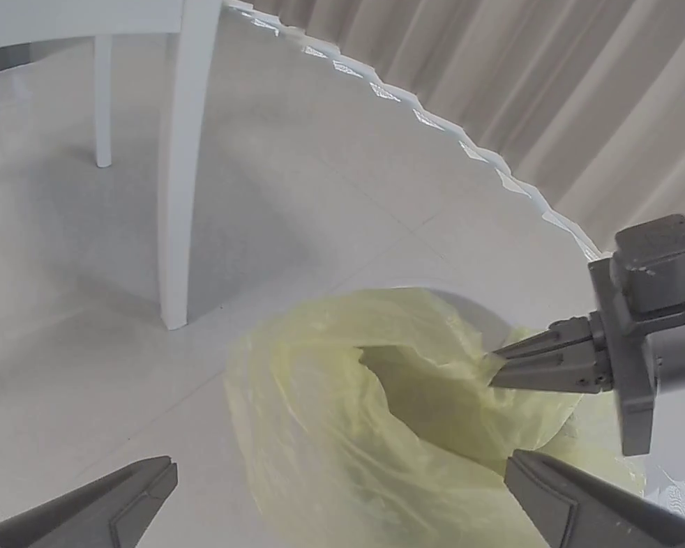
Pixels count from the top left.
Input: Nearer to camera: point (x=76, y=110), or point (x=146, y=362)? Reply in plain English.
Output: Between point (x=76, y=110) and point (x=146, y=362), the one more in the foreground is point (x=146, y=362).
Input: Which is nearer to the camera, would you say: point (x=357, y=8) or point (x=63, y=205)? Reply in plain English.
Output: Looking at point (x=357, y=8) and point (x=63, y=205), the camera sits closer to point (x=63, y=205).
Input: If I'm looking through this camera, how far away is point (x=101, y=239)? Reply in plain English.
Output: The distance from the camera to point (x=101, y=239) is 494 millimeters.
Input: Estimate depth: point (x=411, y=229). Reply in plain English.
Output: The camera is separated from point (x=411, y=229) by 794 millimeters.
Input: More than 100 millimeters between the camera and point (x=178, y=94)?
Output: yes
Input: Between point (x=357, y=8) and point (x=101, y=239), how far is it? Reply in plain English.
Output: The actual distance between point (x=101, y=239) and point (x=357, y=8) is close to 1396 millimeters.
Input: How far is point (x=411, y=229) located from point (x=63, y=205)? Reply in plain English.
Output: Taking depth into account, point (x=411, y=229) and point (x=63, y=205) are 683 millimeters apart.
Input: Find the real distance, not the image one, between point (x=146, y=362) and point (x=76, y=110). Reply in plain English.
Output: The Euclidean distance from point (x=146, y=362) to point (x=76, y=110) measures 664 millimeters.
